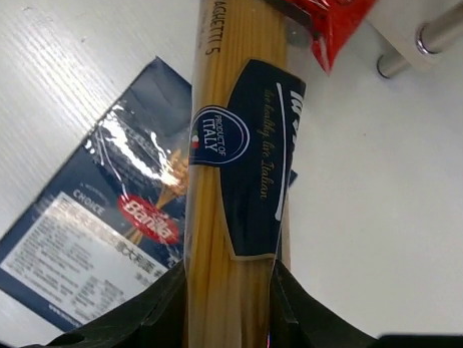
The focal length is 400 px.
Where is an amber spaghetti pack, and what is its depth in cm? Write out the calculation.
Location: (233, 180)
Edge pixels: (187, 216), (281, 224)
Size in pixels = √((281 − 187)² + (224 − 216)²) = 94 px
Physical size ≈ 3.5 cm
Distance from the camera = focal length × physical size / size in pixels = 400 × 3.5 / 94 = 14.9 cm
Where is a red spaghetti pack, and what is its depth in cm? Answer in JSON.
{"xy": [338, 4], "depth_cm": 28.4}
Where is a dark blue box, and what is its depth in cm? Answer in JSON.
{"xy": [107, 240], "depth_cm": 27.6}
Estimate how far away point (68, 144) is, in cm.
34.2
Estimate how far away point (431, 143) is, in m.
0.42
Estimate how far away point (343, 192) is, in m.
0.40
